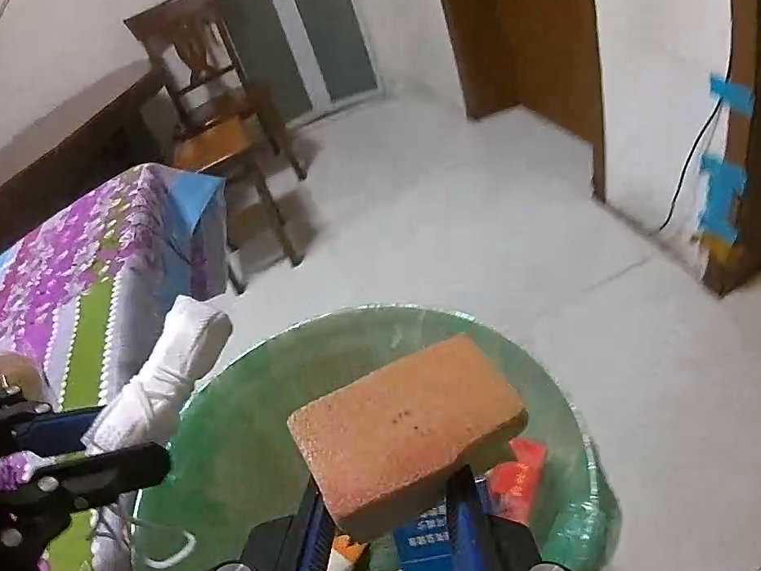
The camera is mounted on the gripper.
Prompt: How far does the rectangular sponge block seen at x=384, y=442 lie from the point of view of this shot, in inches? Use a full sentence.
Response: From the viewpoint of this photo, the rectangular sponge block seen at x=384, y=442 is 4.1 inches away.

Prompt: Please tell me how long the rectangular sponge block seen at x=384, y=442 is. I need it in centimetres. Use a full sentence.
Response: The estimate for the length of the rectangular sponge block seen at x=384, y=442 is 4.7 centimetres.

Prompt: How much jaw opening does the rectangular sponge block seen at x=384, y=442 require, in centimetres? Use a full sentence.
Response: To grasp the rectangular sponge block seen at x=384, y=442, the gripper must open about 3.1 centimetres.

